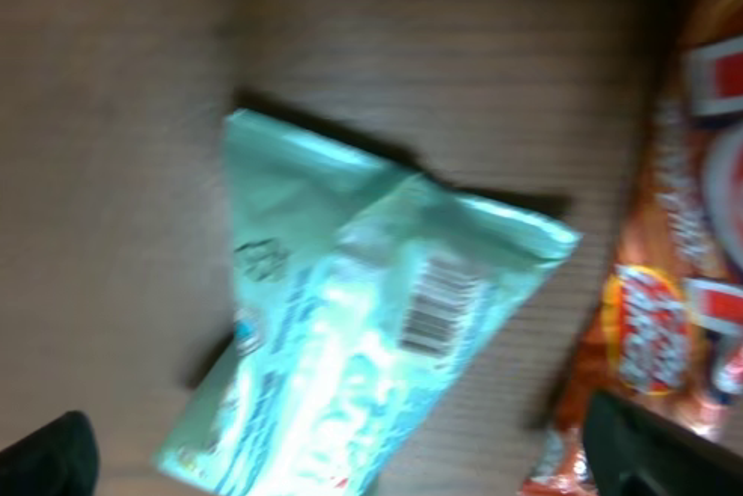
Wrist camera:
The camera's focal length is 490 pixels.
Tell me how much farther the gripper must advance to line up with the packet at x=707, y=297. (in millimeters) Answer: 20 mm
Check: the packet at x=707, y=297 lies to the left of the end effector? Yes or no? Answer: no
